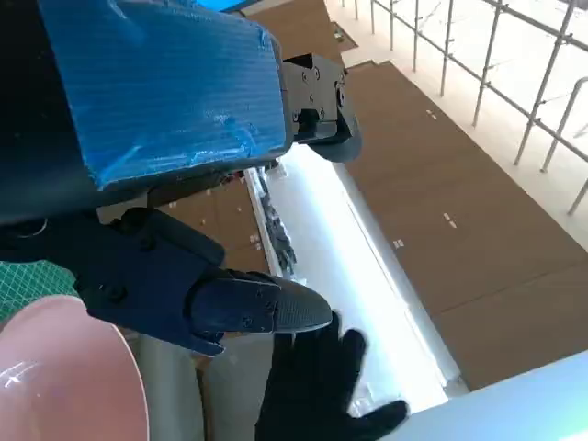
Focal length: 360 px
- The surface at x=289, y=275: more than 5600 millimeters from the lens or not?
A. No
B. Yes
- A
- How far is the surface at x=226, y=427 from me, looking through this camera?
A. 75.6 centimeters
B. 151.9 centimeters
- B
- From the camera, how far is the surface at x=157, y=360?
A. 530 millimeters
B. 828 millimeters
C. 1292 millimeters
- C
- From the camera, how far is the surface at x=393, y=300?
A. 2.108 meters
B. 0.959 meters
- A
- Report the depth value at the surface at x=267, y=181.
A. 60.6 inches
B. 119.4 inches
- B
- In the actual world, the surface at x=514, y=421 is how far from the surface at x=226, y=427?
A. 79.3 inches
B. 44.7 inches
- B
